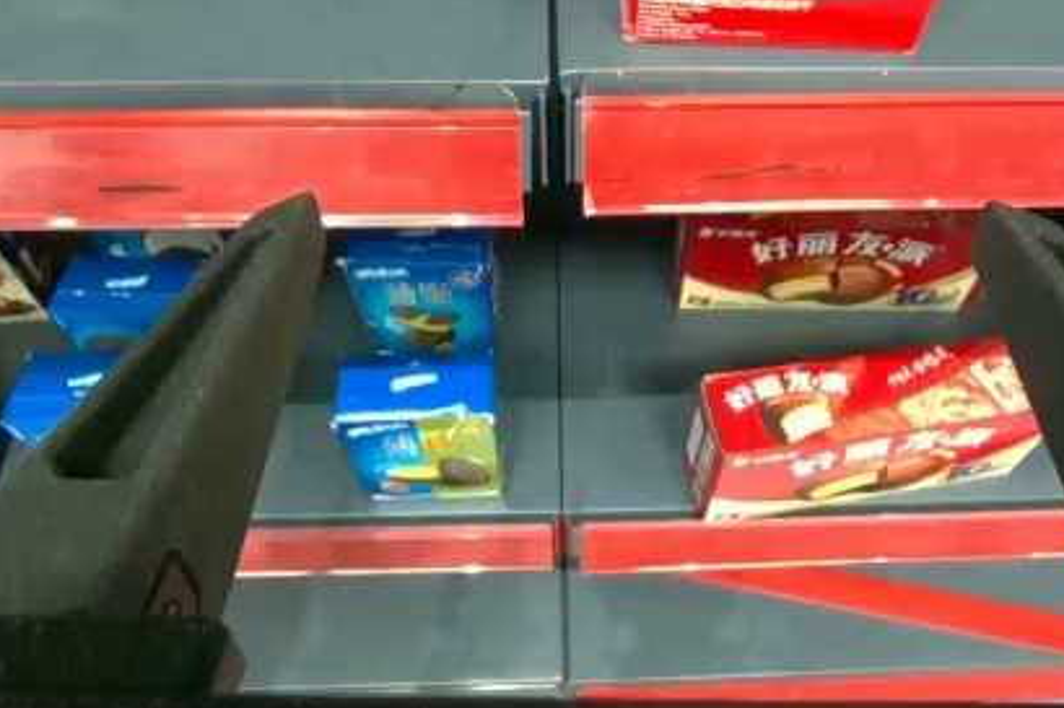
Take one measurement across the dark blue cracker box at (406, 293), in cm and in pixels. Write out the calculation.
True span ≈ 9.8 cm
Edge pixels: (354, 293), (494, 293)
Span in pixels = 494 - 354 = 140 px
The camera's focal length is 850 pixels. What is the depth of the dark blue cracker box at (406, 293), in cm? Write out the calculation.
Depth = focal length × true span / span in pixels = 850 × 9.8 / 140 = 59.5 cm
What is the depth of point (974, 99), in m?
0.28
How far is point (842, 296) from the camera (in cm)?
70.2
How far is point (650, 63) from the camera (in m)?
0.28
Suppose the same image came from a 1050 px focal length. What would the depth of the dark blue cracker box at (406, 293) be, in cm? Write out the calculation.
Depth = focal length × true span / span in pixels = 1050 × 9.8 / 140 = 73.5 cm
